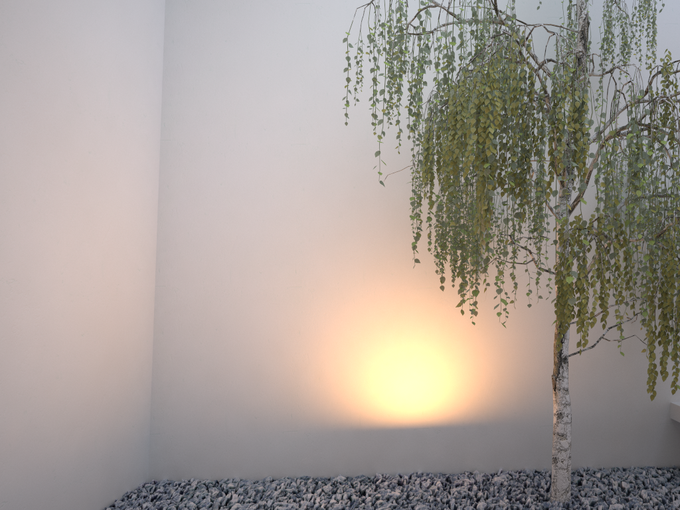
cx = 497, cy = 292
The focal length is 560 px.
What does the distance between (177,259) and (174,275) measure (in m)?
0.10

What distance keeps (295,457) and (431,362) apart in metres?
0.99

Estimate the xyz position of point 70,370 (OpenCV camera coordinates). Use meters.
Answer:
(-1.97, 0.36, 2.58)

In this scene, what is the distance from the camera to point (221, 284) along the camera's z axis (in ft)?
11.1

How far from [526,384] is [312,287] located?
147cm

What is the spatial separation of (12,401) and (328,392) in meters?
1.50

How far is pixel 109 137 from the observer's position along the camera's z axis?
112 inches

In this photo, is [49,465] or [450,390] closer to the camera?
[49,465]

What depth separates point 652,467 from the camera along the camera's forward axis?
360 centimetres

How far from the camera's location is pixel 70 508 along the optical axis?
8.54 ft

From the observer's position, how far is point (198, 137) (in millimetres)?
3374

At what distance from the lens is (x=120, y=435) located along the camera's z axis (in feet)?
9.85

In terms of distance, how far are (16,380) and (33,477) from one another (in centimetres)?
44

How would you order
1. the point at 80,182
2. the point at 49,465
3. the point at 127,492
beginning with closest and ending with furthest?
the point at 49,465
the point at 80,182
the point at 127,492

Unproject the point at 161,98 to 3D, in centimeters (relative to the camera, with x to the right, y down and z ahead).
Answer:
(-204, -116, 335)

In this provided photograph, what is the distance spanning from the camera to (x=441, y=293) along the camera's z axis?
3.50 metres

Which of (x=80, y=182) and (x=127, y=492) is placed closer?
(x=80, y=182)

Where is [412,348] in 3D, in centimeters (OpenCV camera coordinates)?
(-52, 35, 348)

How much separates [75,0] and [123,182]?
86 centimetres

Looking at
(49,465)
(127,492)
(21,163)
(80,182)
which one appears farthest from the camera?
(127,492)

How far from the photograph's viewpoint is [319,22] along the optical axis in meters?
3.46

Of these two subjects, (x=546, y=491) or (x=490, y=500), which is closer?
(x=490, y=500)

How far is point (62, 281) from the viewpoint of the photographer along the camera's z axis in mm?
2509
